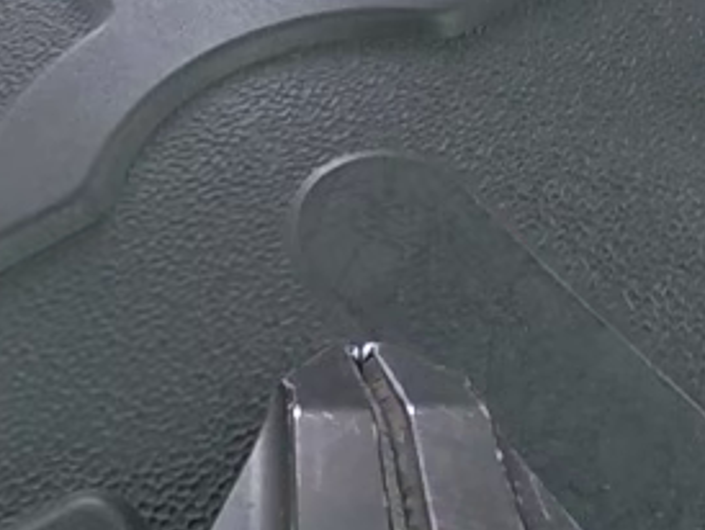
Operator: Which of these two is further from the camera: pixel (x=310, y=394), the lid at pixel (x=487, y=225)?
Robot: lid at pixel (x=487, y=225)
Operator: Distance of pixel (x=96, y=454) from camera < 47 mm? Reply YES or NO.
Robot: NO
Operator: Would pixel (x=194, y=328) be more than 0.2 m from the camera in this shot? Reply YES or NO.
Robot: NO
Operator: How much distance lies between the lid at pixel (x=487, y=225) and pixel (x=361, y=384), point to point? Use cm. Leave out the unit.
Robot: 4.1
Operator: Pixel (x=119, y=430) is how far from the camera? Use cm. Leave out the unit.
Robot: 10.5
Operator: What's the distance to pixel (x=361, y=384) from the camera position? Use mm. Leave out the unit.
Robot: 86
